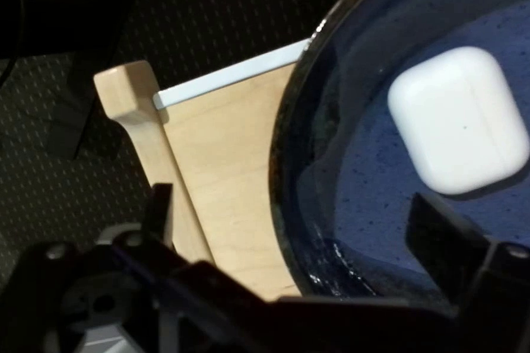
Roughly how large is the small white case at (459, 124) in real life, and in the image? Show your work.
Physical size ~ 6.4 cm
Opposite edges: (431, 57), (486, 186)
Size in the image = sqrt((486 - 431)**2 + (186 - 57)**2) = 140 px
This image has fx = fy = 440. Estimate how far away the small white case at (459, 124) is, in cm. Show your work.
Distance = focal length * physical size / size in the image = 440 * 6.4 / 140 = 20.1 cm
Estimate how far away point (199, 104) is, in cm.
22.8
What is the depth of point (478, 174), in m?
0.194
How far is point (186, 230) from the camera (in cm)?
24.8
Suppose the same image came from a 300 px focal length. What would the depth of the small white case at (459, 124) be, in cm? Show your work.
Distance = focal length * physical size / size in the image = 300 * 6.4 / 140 = 13.7 cm
